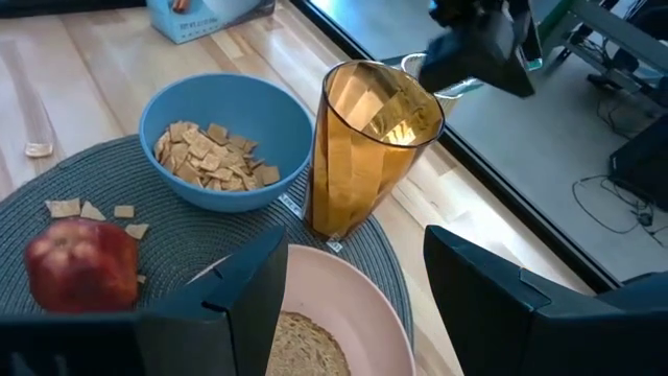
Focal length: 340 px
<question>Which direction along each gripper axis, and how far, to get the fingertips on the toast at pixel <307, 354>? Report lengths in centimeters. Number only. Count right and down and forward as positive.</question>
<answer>[-3.1, 16.4, 11.0]</answer>
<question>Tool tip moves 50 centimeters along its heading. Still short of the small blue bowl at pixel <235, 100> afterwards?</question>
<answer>no</answer>
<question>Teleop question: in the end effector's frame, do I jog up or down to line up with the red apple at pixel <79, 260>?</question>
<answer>down</answer>
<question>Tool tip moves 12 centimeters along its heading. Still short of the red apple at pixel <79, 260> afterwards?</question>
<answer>no</answer>
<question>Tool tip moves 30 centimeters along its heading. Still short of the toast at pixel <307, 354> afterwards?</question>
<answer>no</answer>
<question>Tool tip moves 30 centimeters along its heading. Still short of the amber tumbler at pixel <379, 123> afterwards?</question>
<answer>no</answer>
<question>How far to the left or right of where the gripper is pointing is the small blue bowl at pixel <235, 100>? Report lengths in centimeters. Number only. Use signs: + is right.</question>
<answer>-11.5</answer>
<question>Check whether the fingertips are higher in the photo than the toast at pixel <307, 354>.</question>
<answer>yes</answer>
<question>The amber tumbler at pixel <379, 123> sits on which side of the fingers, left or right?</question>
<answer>right</answer>
